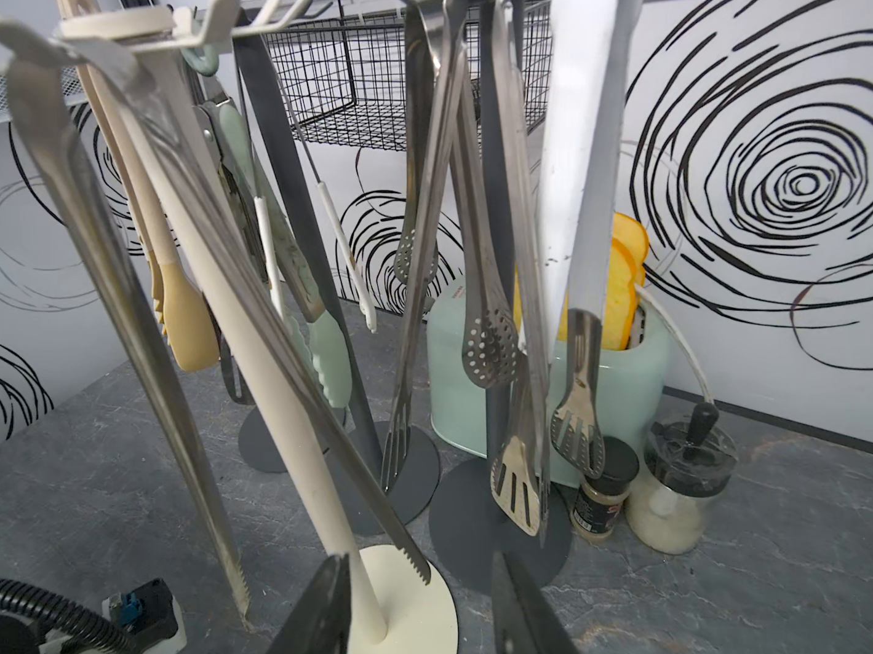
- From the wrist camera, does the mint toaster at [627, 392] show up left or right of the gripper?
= right
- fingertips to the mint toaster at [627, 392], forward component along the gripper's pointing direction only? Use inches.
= 8.9
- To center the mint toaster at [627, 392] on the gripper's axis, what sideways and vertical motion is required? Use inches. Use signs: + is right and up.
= (6.7, -4.1)
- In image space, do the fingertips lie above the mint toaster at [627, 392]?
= no
